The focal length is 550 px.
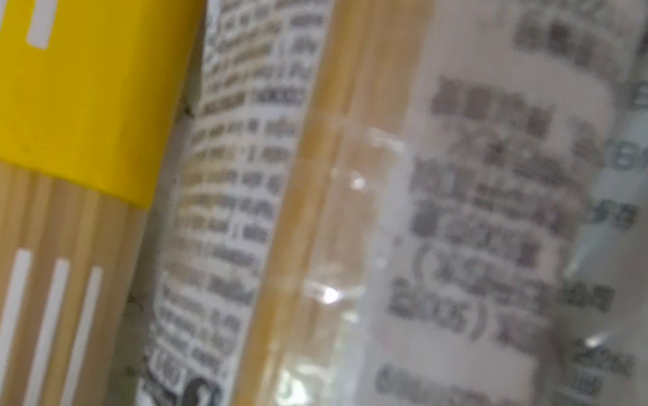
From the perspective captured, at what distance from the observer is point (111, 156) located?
0.080m

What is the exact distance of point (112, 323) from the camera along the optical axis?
0.085m

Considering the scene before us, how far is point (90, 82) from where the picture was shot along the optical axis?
0.078 m

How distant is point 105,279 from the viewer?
0.081 meters

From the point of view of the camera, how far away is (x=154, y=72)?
87 mm

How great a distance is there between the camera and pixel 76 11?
7.7cm

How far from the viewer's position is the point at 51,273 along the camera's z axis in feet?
0.243

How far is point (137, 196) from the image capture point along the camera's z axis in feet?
0.281
